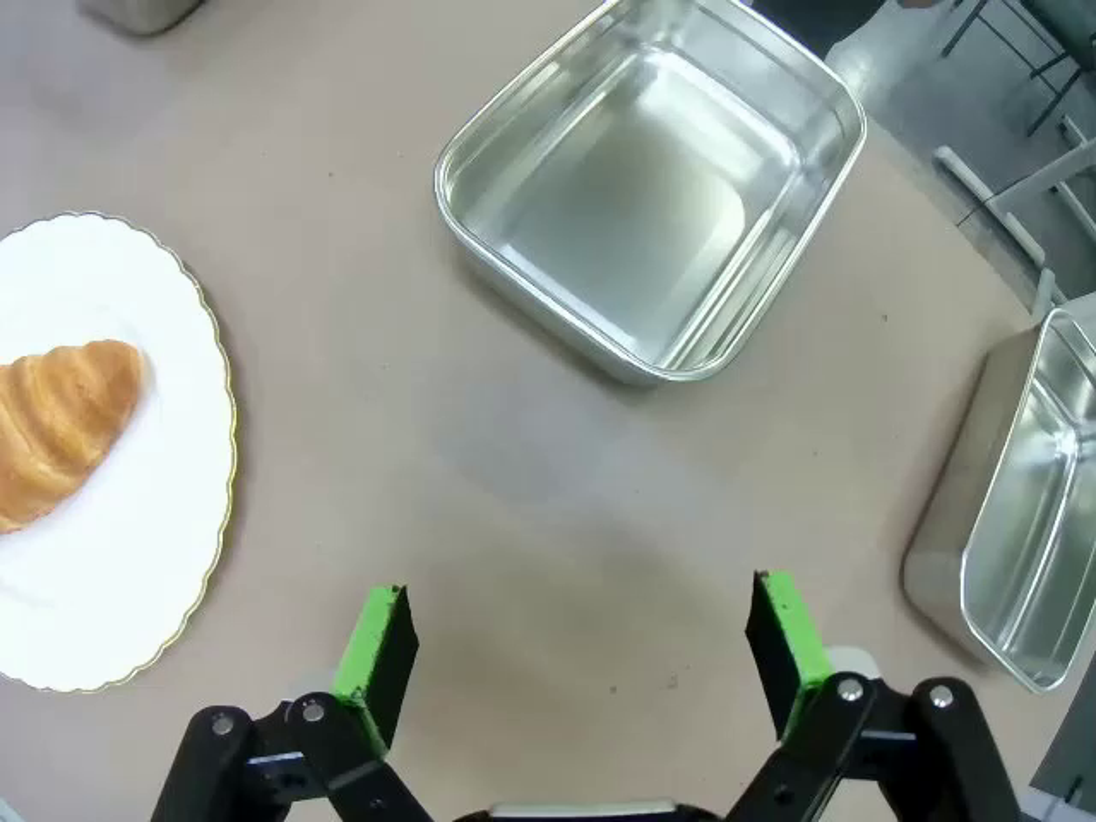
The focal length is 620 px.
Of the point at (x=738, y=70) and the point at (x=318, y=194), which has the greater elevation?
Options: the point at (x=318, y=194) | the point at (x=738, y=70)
the point at (x=738, y=70)
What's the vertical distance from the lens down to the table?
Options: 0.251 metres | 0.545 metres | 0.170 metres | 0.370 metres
0.251 metres
